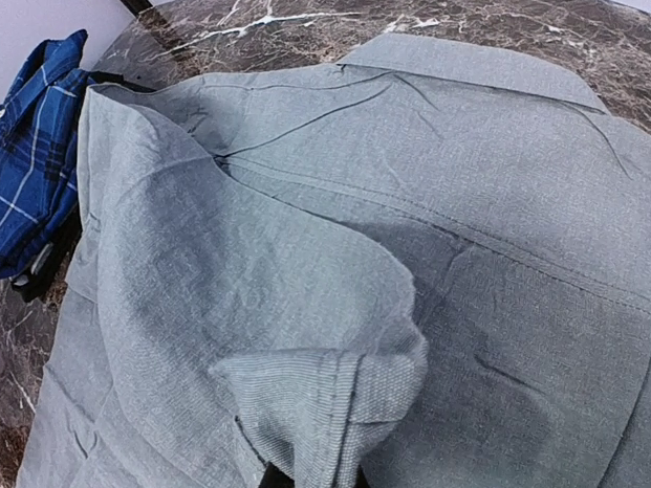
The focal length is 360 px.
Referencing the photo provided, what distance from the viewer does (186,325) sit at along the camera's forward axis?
0.17 metres

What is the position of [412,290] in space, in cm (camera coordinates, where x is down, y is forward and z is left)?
(2.0, 14.8, -3.7)

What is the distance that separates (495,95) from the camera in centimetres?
17.5

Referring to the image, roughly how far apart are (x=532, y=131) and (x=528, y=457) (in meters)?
0.16

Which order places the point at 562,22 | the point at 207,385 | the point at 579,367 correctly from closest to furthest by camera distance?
1. the point at 579,367
2. the point at 207,385
3. the point at 562,22

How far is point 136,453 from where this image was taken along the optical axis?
16.7 centimetres

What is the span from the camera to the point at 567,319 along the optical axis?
13.1cm

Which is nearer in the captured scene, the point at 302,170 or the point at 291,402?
the point at 291,402

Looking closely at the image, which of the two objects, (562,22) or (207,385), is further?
(562,22)

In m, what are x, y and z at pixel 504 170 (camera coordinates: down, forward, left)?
(-0.036, 0.161, -0.089)

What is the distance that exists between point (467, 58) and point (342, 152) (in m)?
0.10

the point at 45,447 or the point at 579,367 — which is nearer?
the point at 579,367

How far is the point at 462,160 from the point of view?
0.560ft

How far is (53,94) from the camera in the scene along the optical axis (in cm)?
22.9

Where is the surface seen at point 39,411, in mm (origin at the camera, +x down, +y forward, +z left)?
(147, 219, 247)

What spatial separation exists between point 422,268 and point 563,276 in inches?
2.64

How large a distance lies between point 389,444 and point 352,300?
67mm

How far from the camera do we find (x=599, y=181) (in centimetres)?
14.3

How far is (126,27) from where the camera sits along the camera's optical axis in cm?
46.4

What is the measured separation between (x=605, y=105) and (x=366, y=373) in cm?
21.2

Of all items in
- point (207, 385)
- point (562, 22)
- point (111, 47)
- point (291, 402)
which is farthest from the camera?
point (111, 47)

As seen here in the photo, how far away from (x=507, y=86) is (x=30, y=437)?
1.487ft

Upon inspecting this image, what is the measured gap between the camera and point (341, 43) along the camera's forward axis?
247 mm
